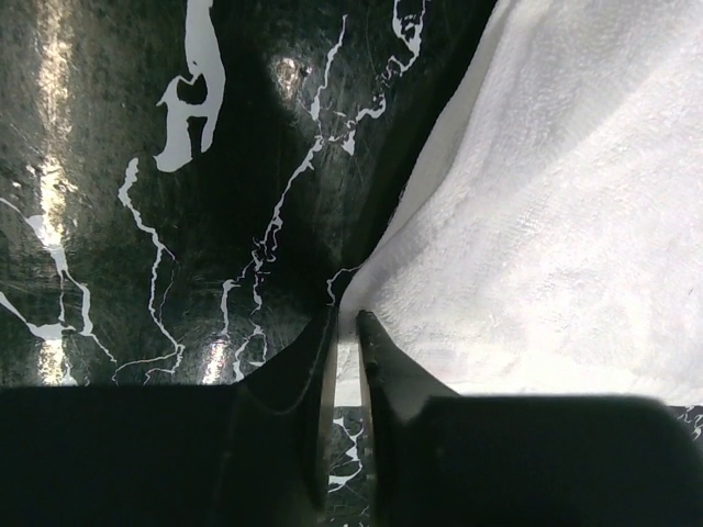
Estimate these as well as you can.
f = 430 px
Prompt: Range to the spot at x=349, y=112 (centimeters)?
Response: 11.5 centimeters or so.

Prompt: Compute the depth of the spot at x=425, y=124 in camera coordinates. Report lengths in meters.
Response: That's 0.124 meters.

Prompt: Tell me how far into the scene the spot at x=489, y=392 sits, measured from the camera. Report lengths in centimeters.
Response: Estimated at 20.6 centimeters.

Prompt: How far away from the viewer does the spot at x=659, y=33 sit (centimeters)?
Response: 12.5 centimeters.

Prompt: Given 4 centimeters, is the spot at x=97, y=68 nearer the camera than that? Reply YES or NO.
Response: NO

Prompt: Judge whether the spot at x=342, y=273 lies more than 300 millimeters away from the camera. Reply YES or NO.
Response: NO

